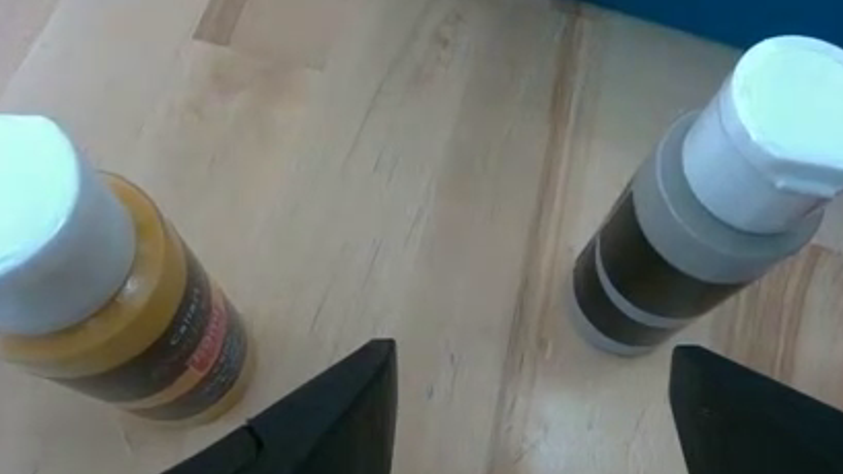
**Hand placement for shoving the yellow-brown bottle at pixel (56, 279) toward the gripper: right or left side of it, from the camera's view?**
left

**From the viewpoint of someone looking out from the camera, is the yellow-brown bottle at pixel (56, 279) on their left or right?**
left

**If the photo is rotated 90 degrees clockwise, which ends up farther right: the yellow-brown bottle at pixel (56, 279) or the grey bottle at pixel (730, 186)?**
the grey bottle

